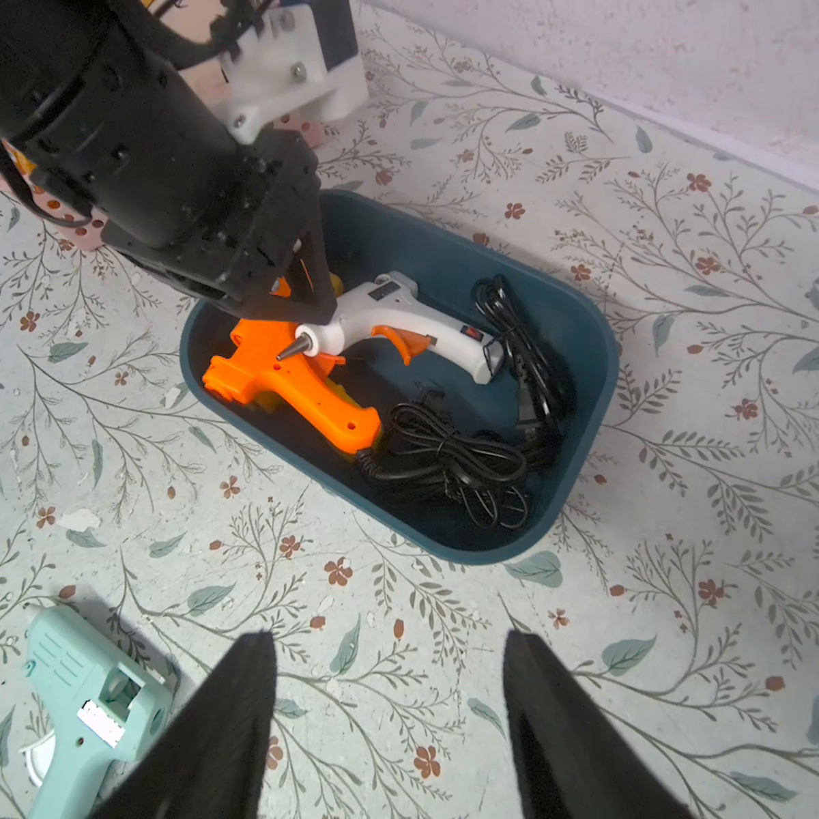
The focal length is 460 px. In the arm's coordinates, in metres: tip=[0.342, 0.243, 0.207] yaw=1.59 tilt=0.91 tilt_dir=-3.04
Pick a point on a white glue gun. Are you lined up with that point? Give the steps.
White glue gun: at (377, 308)
Where the gripper would land if it went straight down: (424, 643)
Error right in the picture ≈ -0.026 m
Error up in the picture ≈ 0.194 m
Picture right, in the arm's axes = (cos(yaw), sin(yaw)) = (cos(1.59), sin(1.59)) = (-0.019, 1.000)
Picture up, in the arm's axes = (-sin(yaw), cos(yaw)) = (-1.000, -0.019)
Move = error right × picture right + error up × picture up = -0.026 × (-0.019, 1.000) + 0.194 × (-1.000, -0.019) = (-0.194, -0.030) m
Goal = tip + move = (0.342, 0.243) + (-0.194, -0.030) = (0.148, 0.213) m
Distance to move = √((-0.194)² + (-0.030)²) = 0.196 m
Lined up (within 0.02 m)? 0.196 ≥ 0.02, so no
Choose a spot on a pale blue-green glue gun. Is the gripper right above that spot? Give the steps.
Pale blue-green glue gun: at (104, 697)
Where the gripper would land if it went straight down: (424, 643)
Error right in the picture ≈ -0.180 m
Error up in the picture ≈ -0.028 m
Picture right, in the arm's axes = (cos(yaw), sin(yaw)) = (cos(1.59), sin(1.59)) = (-0.019, 1.000)
Picture up, in the arm's axes = (-sin(yaw), cos(yaw)) = (-1.000, -0.019)
Move = error right × picture right + error up × picture up = -0.180 × (-0.019, 1.000) + (-0.028) × (-1.000, -0.019) = (0.031, -0.179) m
Goal = tip + move = (0.342, 0.243) + (0.031, -0.179) = (0.373, 0.064) m
Distance to move = √(0.031² + (-0.179)²) = 0.182 m
Lined up (within 0.02 m)? 0.182 ≥ 0.02, so no
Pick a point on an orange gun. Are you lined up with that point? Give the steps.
Orange gun: at (250, 373)
Where the gripper would land if it went straight down: (424, 643)
Error right in the picture ≈ -0.105 m
Error up in the picture ≈ 0.144 m
Picture right, in the arm's axes = (cos(yaw), sin(yaw)) = (cos(1.59), sin(1.59)) = (-0.019, 1.000)
Picture up, in the arm's axes = (-sin(yaw), cos(yaw)) = (-1.000, -0.019)
Move = error right × picture right + error up × picture up = -0.105 × (-0.019, 1.000) + 0.144 × (-1.000, -0.019) = (-0.142, -0.108) m
Goal = tip + move = (0.342, 0.243) + (-0.142, -0.108) = (0.200, 0.135) m
Distance to move = √((-0.142)² + (-0.108)²) = 0.178 m
Lined up (within 0.02 m)? 0.178 ≥ 0.02, so no
